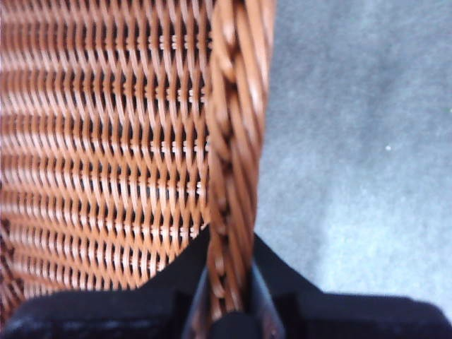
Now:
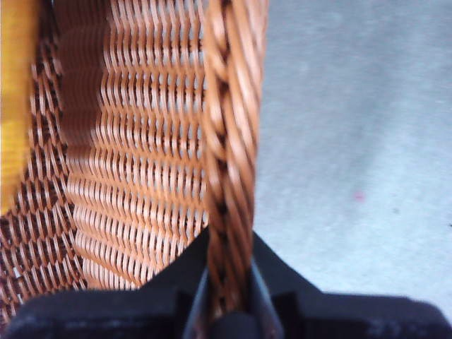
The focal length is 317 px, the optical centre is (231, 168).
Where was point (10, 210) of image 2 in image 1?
out of view
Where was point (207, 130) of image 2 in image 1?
moved
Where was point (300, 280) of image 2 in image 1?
on the gripper
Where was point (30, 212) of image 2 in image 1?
out of view
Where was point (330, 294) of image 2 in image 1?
on the gripper
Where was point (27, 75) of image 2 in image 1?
out of view
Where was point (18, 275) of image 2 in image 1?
out of view
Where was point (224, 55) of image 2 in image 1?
moved
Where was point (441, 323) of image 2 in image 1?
on the gripper
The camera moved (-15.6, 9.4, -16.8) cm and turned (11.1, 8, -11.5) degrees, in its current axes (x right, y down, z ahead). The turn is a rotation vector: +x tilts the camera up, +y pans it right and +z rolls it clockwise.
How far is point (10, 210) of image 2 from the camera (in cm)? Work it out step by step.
In image 1: out of view, so can't triangulate
Depth ≈ 22.1 cm
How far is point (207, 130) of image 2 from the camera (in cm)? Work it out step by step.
In image 1: it moved, so can't triangulate
Depth ≈ 9.1 cm
